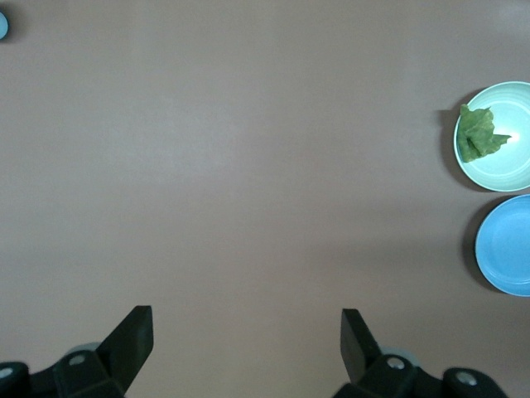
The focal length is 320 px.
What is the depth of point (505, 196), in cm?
62.3
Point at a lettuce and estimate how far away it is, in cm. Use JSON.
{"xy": [477, 141], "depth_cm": 58.3}
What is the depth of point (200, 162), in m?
0.636
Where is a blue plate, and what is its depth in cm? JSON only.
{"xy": [503, 236], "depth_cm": 62.3}
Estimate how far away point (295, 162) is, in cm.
63.0
